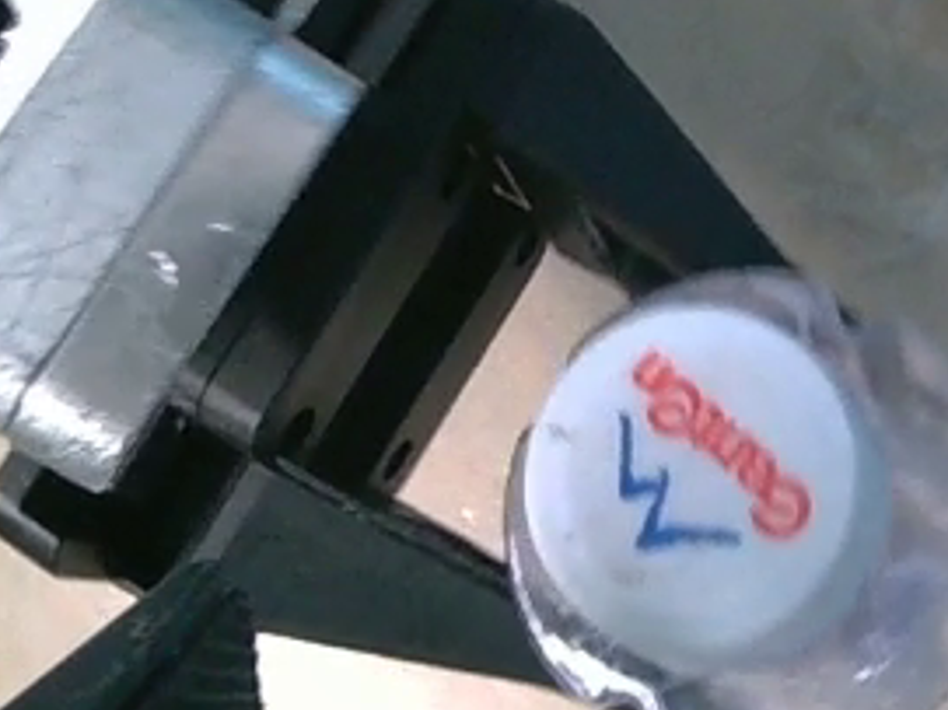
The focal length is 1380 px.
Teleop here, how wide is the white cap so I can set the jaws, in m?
0.030 m
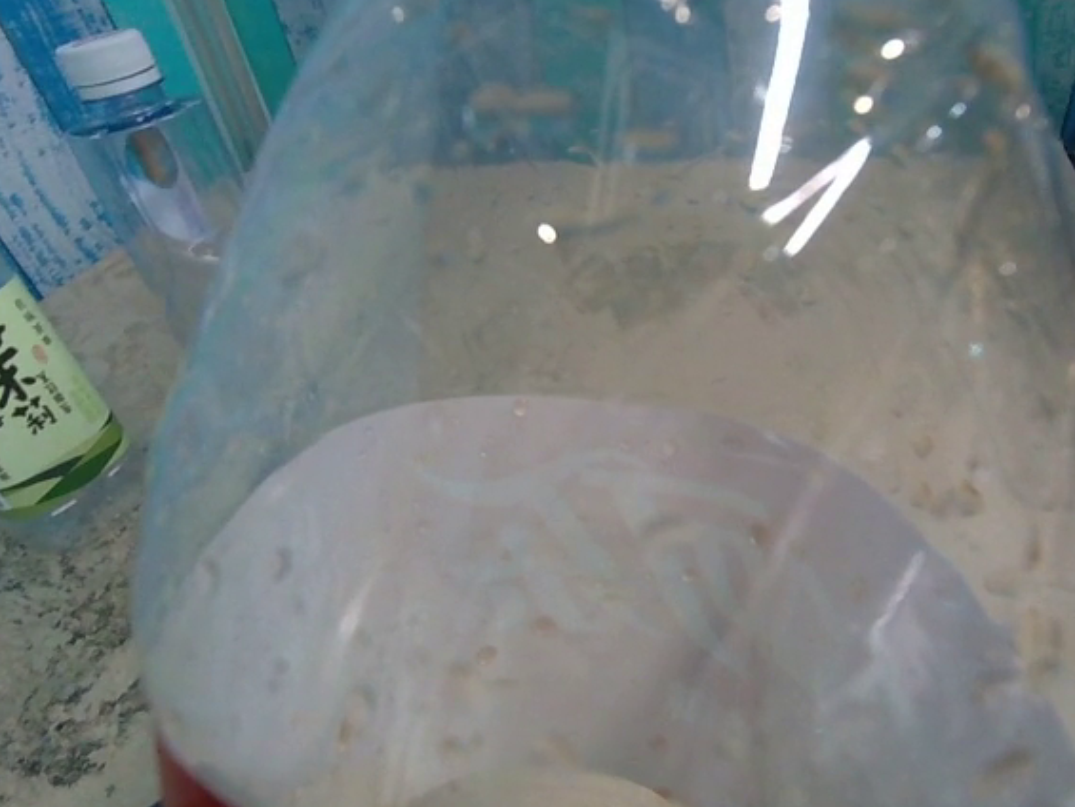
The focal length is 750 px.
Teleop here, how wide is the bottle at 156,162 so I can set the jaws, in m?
0.054 m
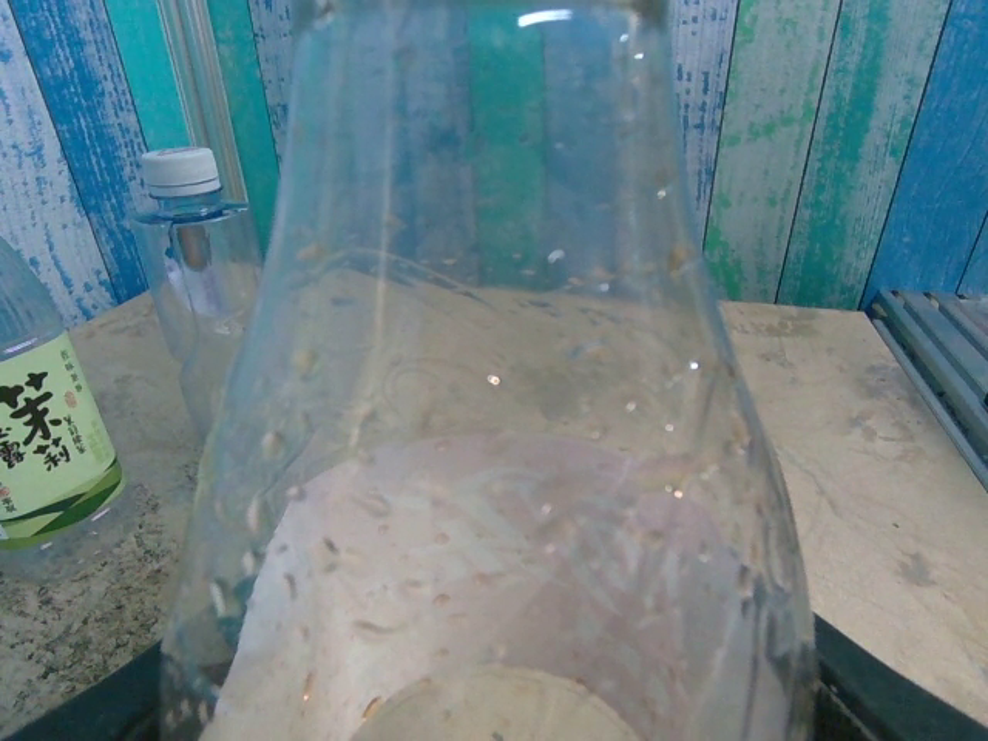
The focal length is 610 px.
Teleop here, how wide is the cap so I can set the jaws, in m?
0.021 m
